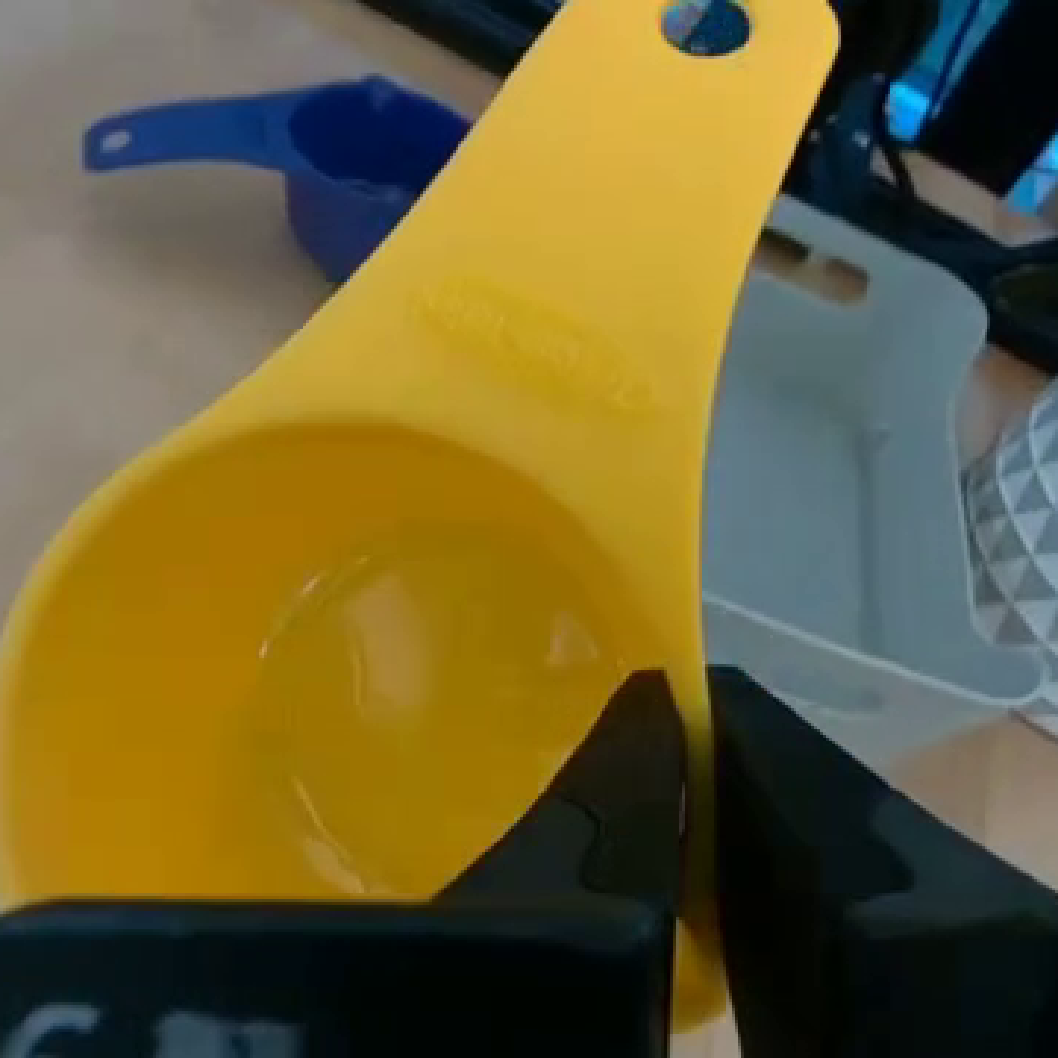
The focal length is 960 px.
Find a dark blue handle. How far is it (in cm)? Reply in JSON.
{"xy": [204, 130], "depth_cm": 32.4}
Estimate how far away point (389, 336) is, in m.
0.109
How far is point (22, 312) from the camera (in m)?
0.300
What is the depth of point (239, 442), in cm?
10.6
